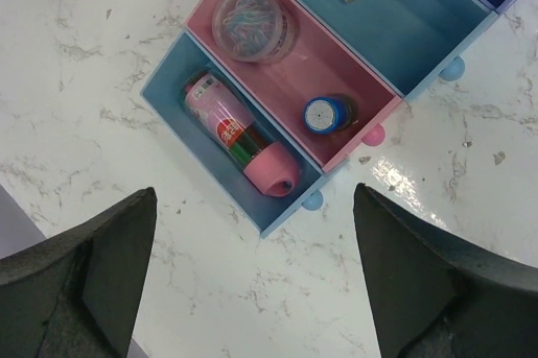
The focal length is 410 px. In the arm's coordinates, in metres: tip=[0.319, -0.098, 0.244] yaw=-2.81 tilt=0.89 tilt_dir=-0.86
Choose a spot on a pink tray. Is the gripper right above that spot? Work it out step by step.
Pink tray: at (320, 67)
Where the gripper would land: (348, 155)
Error right in the picture ≈ -0.041 m
Error up in the picture ≈ 0.071 m
Picture right, in the arm's axes = (cos(yaw), sin(yaw)) = (cos(-2.81), sin(-2.81)) = (-0.946, -0.326)
Picture up, in the arm's axes = (-sin(yaw), cos(yaw)) = (0.326, -0.946)
Move = error right × picture right + error up × picture up = -0.041 × (-0.946, -0.326) + 0.071 × (0.326, -0.946) = (0.062, -0.054) m
Target = tip + move = (0.319, -0.098) + (0.062, -0.054) = (0.381, -0.152) m
Length of the move = √(0.062² + (-0.054)²) = 0.082 m
Lined up (within 0.02 m)? 0.082 ≥ 0.02, so no
